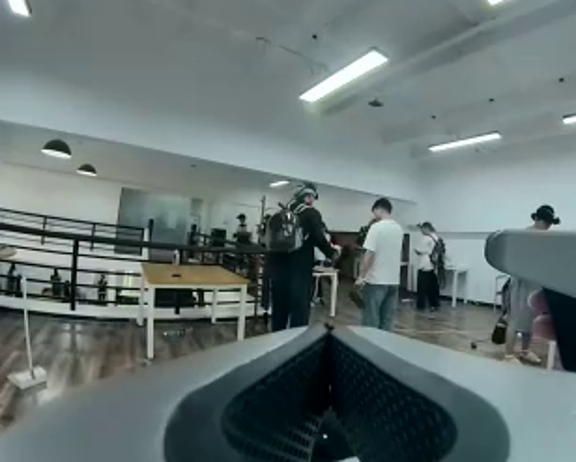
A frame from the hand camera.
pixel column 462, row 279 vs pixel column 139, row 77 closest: pixel column 139, row 77
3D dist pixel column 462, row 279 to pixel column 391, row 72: 4.15 m
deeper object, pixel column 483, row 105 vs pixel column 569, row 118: pixel column 483, row 105
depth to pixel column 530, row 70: 2.35 m
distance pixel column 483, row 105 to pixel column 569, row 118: 1.31 m
